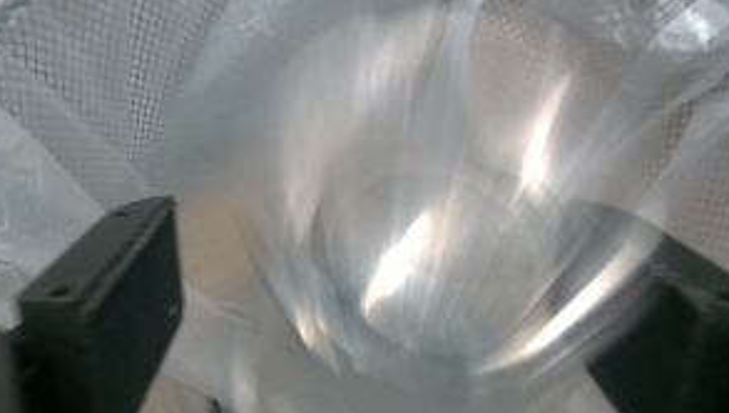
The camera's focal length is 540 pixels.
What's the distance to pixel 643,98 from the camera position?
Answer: 0.170 m
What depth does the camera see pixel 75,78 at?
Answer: 0.169 m
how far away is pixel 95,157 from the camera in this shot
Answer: 0.186 m
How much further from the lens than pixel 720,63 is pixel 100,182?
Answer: 0.037 m
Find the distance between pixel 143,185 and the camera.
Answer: 0.212 m
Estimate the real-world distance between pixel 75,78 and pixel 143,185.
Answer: 0.054 m
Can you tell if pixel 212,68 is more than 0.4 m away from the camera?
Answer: no
